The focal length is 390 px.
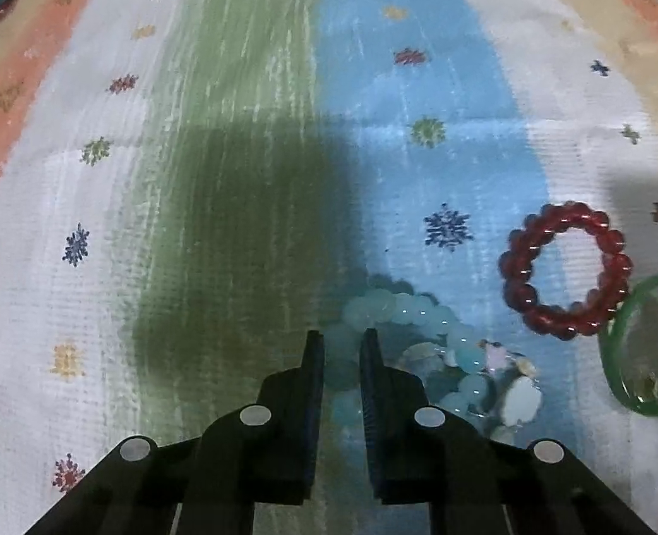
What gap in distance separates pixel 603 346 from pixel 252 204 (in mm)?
185

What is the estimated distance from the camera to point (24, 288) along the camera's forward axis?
166 mm

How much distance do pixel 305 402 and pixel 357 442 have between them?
73mm

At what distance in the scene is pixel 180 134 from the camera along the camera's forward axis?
195mm

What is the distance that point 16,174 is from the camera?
0.625ft

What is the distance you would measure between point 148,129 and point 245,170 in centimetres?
7.0

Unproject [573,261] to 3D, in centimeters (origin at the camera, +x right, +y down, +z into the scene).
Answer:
(12.0, -0.2, 16.5)

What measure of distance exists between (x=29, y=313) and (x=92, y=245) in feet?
0.179

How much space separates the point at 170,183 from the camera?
0.184m

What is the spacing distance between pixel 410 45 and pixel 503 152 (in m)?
0.094

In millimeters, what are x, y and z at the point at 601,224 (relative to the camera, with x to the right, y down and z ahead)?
(144, -21, 168)

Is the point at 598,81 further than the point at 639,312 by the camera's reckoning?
Yes

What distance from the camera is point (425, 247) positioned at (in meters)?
0.172

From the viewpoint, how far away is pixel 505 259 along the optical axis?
0.167 m

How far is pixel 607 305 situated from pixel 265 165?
0.613 feet

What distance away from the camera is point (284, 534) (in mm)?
130

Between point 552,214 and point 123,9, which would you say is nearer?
point 552,214

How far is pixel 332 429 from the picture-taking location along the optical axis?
0.147 m

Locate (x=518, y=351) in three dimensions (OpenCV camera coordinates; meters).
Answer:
(0.083, 0.038, 0.155)

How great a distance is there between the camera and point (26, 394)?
0.148 metres

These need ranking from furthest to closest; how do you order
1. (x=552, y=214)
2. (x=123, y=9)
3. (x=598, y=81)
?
(x=123, y=9), (x=598, y=81), (x=552, y=214)

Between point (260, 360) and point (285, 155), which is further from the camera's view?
point (285, 155)

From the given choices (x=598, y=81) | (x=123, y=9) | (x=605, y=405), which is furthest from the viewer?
(x=123, y=9)
